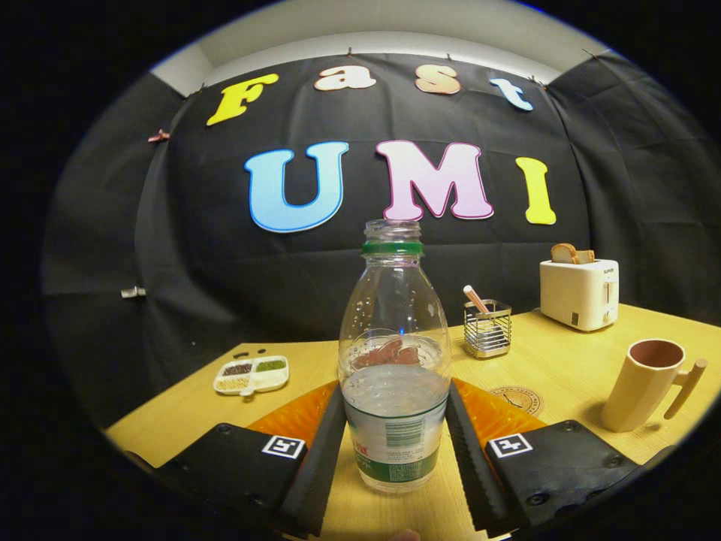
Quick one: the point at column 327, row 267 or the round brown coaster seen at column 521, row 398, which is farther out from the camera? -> the point at column 327, row 267
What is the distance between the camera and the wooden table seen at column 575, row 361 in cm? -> 26 cm
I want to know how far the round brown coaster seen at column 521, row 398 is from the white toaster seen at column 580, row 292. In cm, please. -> 33 cm
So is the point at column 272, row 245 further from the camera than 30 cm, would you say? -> yes
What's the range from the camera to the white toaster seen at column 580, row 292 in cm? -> 36 cm
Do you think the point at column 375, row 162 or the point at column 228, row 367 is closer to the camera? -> the point at column 228, row 367
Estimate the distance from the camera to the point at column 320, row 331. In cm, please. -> 67 cm
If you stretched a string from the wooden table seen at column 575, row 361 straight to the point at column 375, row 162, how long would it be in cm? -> 74 cm
